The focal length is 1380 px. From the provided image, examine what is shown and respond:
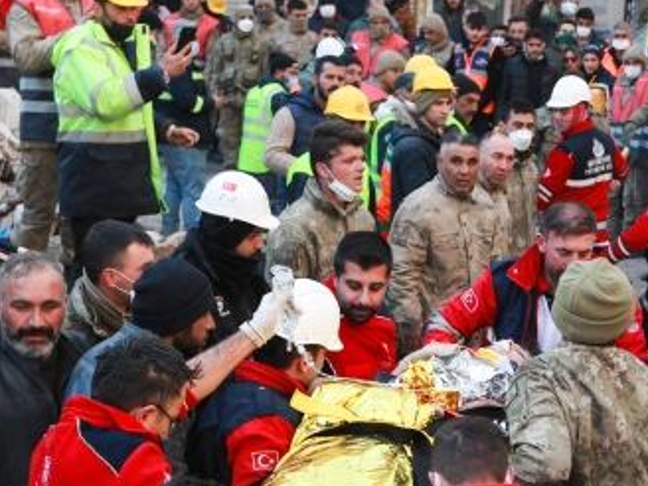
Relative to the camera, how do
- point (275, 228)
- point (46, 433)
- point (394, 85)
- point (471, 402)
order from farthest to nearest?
1. point (394, 85)
2. point (275, 228)
3. point (471, 402)
4. point (46, 433)

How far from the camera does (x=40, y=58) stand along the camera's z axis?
26.9ft

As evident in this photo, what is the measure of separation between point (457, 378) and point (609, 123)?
8.86 meters

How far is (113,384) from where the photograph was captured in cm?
387

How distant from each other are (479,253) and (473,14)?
11.2 m

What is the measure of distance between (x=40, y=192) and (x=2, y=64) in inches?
146

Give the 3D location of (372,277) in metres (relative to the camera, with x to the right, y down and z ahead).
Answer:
(0.19, 0.13, 5.35)

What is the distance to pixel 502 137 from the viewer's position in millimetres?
7296

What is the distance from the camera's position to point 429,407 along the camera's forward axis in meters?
4.49

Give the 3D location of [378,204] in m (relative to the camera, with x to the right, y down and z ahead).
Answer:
(0.33, -0.23, 8.38)

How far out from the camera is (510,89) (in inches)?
567

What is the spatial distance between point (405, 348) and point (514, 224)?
7.04ft

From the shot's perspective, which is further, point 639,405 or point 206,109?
point 206,109

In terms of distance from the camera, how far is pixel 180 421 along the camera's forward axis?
459 centimetres

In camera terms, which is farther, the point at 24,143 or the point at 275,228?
the point at 24,143

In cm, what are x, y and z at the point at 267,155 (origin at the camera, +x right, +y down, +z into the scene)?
(-36, -57, 918)

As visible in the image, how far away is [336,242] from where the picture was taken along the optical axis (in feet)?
21.0

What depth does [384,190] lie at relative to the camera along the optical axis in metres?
8.31

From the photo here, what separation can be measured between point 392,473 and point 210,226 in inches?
64.7

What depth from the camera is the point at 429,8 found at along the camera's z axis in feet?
82.3

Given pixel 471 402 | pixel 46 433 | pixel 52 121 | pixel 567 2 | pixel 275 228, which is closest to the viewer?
pixel 46 433

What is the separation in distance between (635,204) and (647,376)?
795 centimetres
